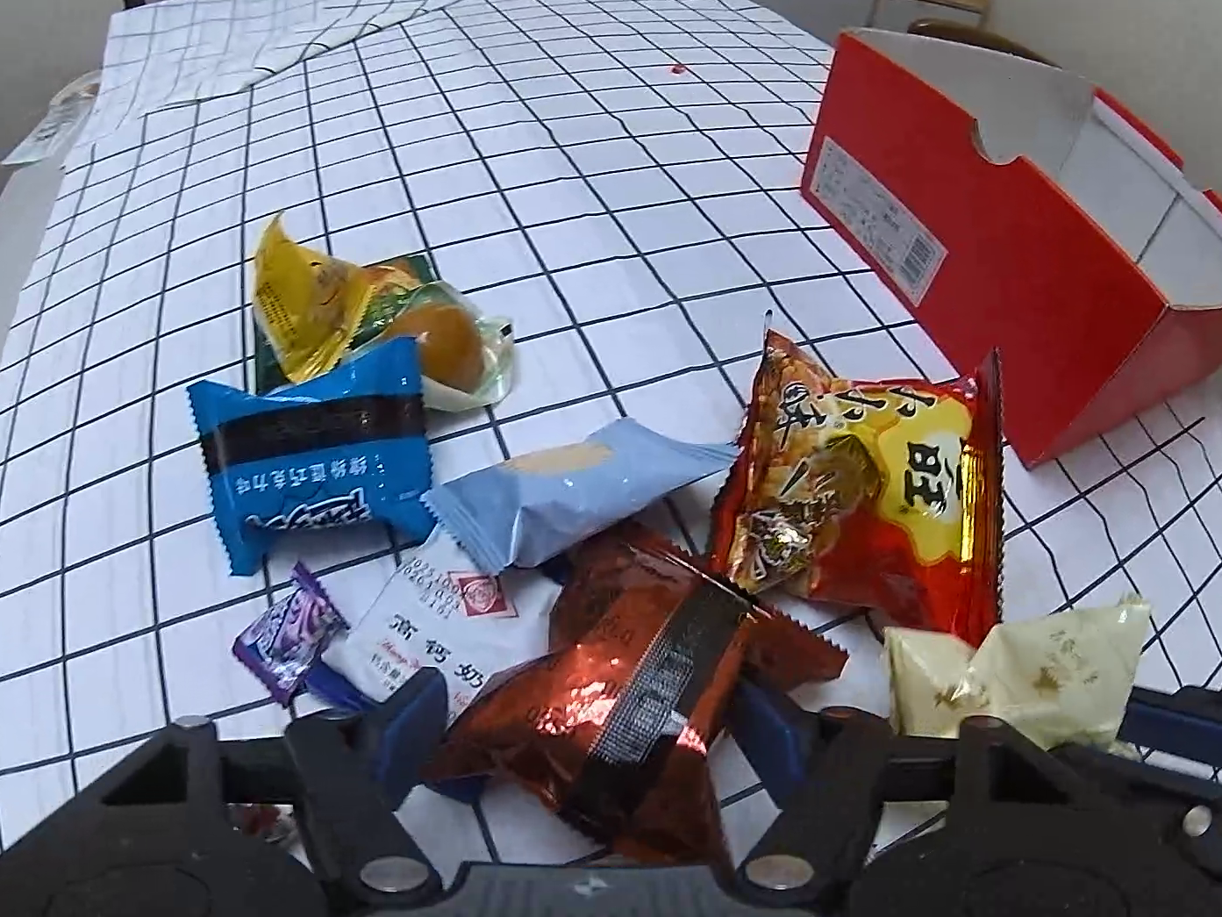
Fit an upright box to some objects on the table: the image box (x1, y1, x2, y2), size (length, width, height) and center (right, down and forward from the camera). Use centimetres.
red yellow snack packet: [425, 523, 846, 866]; [8.1, 7.2, 6.1]; [0.9, 6.5, 15.6] cm
blue snack packet: [423, 418, 738, 576]; [9.1, 4.4, 4.2]; [-0.7, 0.9, 20.4] cm
blue snack packet: [188, 337, 433, 575]; [8.1, 5.6, 4.5]; [-9.9, -0.1, 20.1] cm

